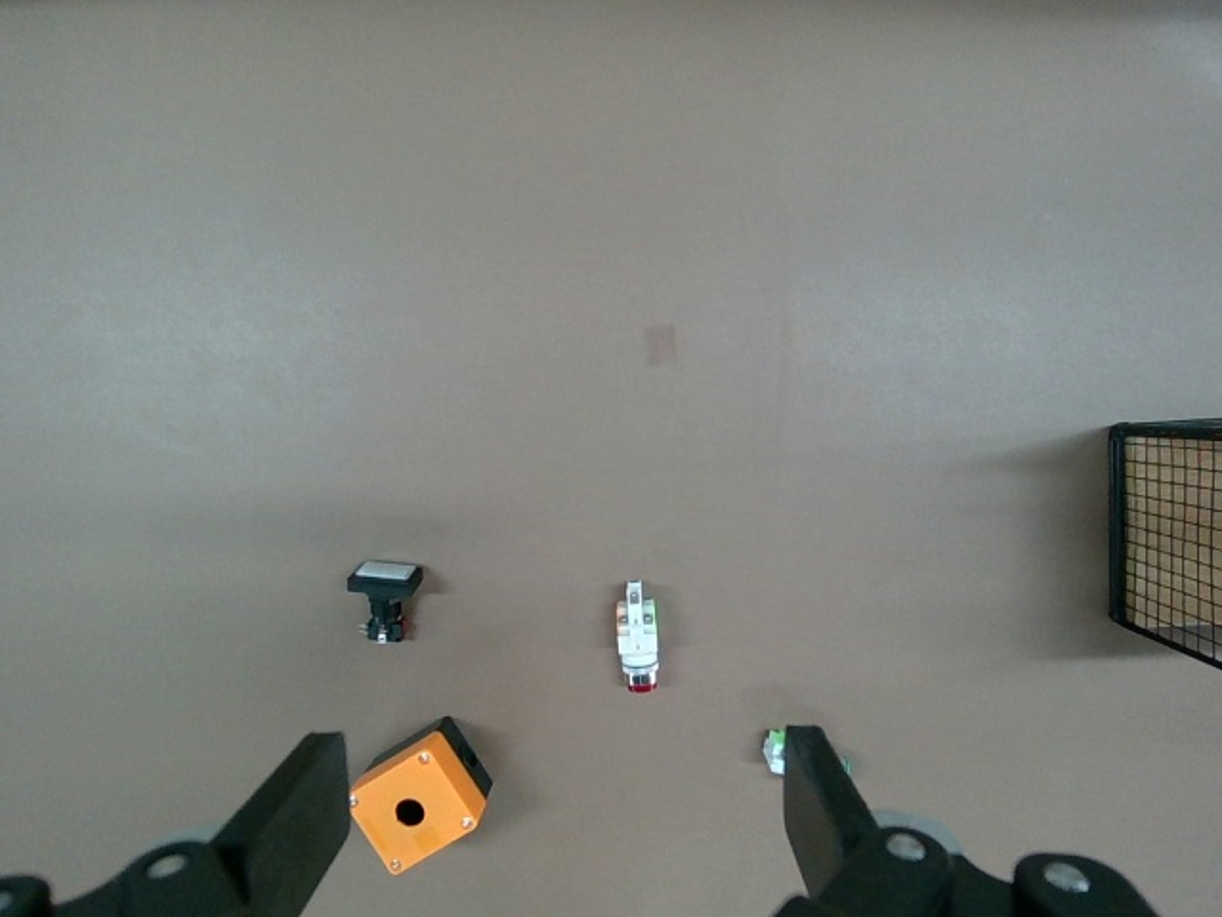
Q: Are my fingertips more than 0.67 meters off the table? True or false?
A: False.
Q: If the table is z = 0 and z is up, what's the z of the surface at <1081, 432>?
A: About 0.000 meters.
